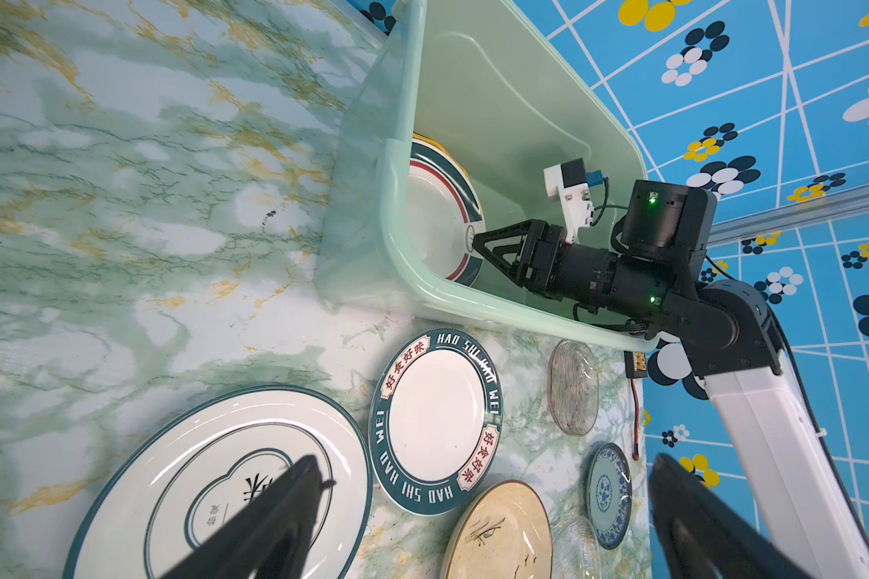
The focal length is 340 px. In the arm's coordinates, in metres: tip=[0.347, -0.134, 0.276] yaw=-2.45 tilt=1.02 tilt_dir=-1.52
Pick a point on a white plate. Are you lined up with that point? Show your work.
White plate: pixel (217, 456)
Going straight down, the gripper lands at: (257, 416)
Gap right in the picture ≈ -0.020 m
Gap up in the picture ≈ -0.025 m
Picture right, in the arm's axes = (cos(yaw), sin(yaw)) = (cos(-2.45), sin(-2.45)) = (-0.770, -0.638)
Picture up, in the arm's axes = (-sin(yaw), cos(yaw)) = (0.638, -0.770)
Move = gap right · picture right + gap up · picture up = -0.020 · (-0.770, -0.638) + (-0.025) · (0.638, -0.770) = (-0.001, 0.032) m
Target = tip + move = (0.347, -0.134) + (-0.001, 0.032) = (0.346, -0.102) m
Distance to move = √((-0.001)² + 0.032²) = 0.032 m
Lined up (within 0.02 m)? 0.032 ≥ 0.02, so no
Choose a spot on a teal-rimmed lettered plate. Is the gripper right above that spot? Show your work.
Teal-rimmed lettered plate: pixel (438, 397)
Going straight down, the gripper lands at: (257, 416)
Gap right in the picture ≈ 0.180 m
Gap up in the picture ≈ 0.008 m
Picture right, in the arm's axes = (cos(yaw), sin(yaw)) = (cos(-2.45), sin(-2.45)) = (-0.770, -0.638)
Picture up, in the arm's axes = (-sin(yaw), cos(yaw)) = (0.638, -0.770)
Move = gap right · picture right + gap up · picture up = 0.180 · (-0.770, -0.638) + 0.008 · (0.638, -0.770) = (-0.133, -0.121) m
Target = tip + move = (0.347, -0.134) + (-0.133, -0.121) = (0.214, -0.255) m
Distance to move = √((-0.133)² + (-0.121)²) = 0.180 m
Lined up (within 0.02 m)? 0.180 ≥ 0.02, so no
